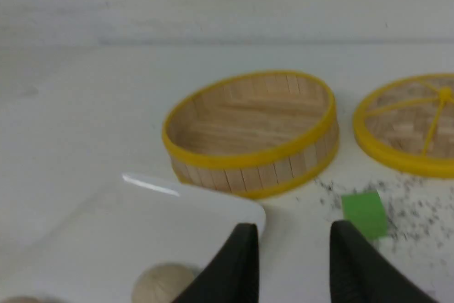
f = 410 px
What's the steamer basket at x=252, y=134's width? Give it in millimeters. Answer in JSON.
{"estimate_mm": 199}
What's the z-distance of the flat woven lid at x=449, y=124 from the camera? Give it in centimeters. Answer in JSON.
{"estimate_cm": 47.7}
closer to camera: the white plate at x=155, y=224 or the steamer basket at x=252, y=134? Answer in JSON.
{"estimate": "white plate"}
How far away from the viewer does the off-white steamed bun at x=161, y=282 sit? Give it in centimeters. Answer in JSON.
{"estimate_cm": 34.2}
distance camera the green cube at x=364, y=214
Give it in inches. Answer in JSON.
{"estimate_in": 15.0}
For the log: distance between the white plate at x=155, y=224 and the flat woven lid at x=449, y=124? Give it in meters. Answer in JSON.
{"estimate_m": 0.350}
